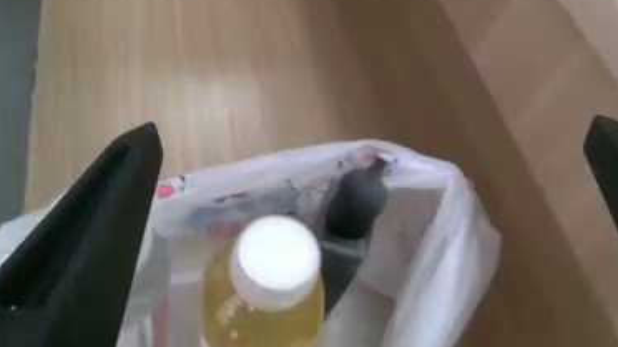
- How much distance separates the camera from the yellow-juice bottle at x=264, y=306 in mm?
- 252 mm
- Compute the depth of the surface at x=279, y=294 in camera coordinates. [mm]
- 243 mm
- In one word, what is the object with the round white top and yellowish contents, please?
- Bottle
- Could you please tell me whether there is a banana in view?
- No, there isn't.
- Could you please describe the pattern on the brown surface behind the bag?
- It has a light brown wood-grain pattern.
